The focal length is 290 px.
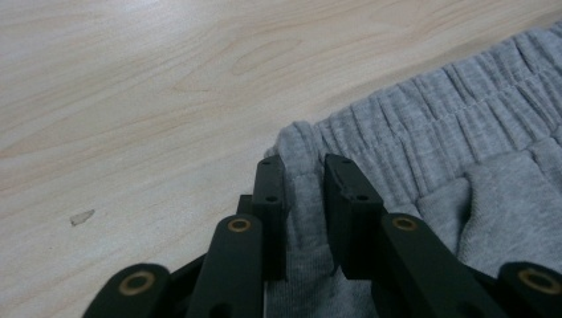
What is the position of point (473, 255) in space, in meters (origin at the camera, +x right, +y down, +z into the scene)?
(0.060, 0.030, 0.089)

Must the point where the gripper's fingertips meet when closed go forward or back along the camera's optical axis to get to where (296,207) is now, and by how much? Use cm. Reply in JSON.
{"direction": "back", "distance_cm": 2.1}

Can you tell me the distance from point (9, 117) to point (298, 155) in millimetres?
122

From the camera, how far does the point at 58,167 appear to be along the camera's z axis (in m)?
0.114

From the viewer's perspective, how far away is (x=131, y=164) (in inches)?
4.57

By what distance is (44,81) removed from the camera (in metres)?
0.125

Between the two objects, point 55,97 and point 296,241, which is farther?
point 55,97

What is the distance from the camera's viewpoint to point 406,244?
0.202 ft

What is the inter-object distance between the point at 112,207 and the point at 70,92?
56mm

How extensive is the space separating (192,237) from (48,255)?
0.170ft

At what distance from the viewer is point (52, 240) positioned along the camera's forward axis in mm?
106

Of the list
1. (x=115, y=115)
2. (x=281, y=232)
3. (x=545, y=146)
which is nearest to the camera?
(x=281, y=232)

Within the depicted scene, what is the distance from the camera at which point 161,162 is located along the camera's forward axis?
11.7 cm

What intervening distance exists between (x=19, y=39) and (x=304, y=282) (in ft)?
0.531

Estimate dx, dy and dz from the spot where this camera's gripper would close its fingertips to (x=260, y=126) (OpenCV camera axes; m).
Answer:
(-0.019, -0.022, 0.011)

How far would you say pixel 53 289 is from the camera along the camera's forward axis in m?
0.101

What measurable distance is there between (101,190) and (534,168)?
0.516 ft

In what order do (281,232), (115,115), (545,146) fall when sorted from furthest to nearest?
(115,115), (545,146), (281,232)

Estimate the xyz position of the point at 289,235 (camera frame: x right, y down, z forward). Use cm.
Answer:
(0.3, 2.4, 9.0)

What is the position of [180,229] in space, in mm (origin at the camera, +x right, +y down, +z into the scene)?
(-38, 27, 110)

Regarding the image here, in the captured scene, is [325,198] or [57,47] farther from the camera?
[57,47]

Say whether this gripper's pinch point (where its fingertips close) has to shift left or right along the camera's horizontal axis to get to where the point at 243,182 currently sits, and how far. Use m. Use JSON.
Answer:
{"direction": "left", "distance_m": 0.025}

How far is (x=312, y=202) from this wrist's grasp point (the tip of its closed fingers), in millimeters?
21

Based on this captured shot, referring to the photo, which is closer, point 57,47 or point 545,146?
point 545,146

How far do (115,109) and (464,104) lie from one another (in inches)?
5.59

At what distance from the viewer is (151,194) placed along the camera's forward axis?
11.3 cm

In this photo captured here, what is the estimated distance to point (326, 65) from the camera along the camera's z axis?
0.136 metres
